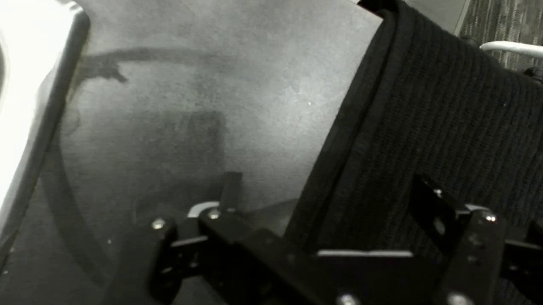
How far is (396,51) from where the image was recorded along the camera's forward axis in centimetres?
17.0

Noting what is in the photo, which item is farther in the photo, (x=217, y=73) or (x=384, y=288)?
(x=217, y=73)

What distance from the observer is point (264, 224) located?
16.7 centimetres

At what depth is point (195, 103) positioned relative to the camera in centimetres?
15.6

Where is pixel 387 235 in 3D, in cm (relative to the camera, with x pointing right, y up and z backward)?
(6.6, -4.8, -17.7)

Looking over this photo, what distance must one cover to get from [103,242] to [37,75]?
8.2cm

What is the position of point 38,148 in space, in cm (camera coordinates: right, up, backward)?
(-10.6, 0.2, -14.2)

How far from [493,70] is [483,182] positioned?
0.223 feet

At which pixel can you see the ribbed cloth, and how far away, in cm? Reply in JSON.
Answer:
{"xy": [445, 127], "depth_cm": 18.0}

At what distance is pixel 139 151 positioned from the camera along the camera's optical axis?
152 millimetres

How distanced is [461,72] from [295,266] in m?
0.163

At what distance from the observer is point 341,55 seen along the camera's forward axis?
0.171 metres

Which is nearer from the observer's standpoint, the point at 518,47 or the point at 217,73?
the point at 217,73

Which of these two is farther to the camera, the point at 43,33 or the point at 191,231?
the point at 43,33

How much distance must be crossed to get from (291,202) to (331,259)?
8.0cm

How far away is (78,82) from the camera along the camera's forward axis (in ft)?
0.474

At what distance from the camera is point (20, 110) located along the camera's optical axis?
5.41 inches

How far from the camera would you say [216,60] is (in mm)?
157
